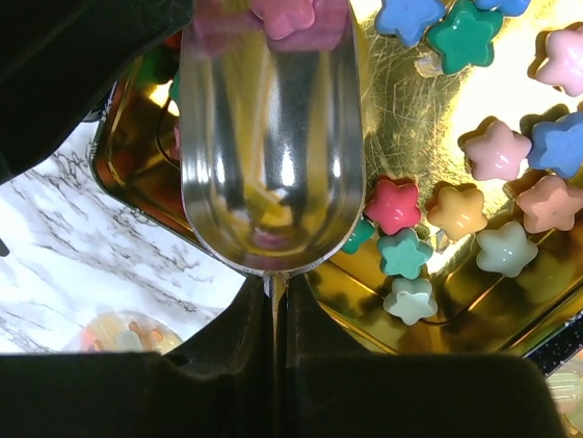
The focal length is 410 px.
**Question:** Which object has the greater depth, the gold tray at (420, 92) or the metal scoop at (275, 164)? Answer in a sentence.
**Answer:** From the camera's viewpoint, the farther of the gold tray at (420, 92) and the metal scoop at (275, 164) is the gold tray.

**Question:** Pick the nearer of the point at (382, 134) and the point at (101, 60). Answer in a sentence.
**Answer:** Of the point at (101, 60) and the point at (382, 134), the one nearer the lens is the point at (101, 60).

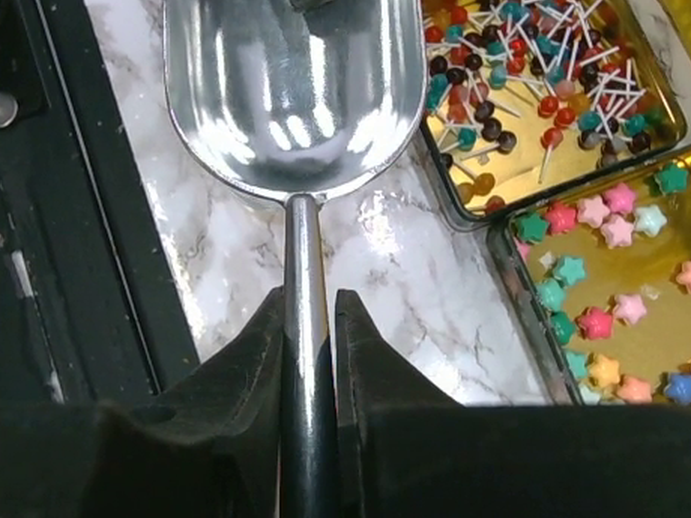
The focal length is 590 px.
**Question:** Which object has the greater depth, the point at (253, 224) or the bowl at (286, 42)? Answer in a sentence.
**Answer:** From the camera's viewpoint, the farther of the point at (253, 224) and the bowl at (286, 42) is the point at (253, 224).

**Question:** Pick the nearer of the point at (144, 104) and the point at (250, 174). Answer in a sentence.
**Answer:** Of the point at (250, 174) and the point at (144, 104), the one nearer the lens is the point at (250, 174).

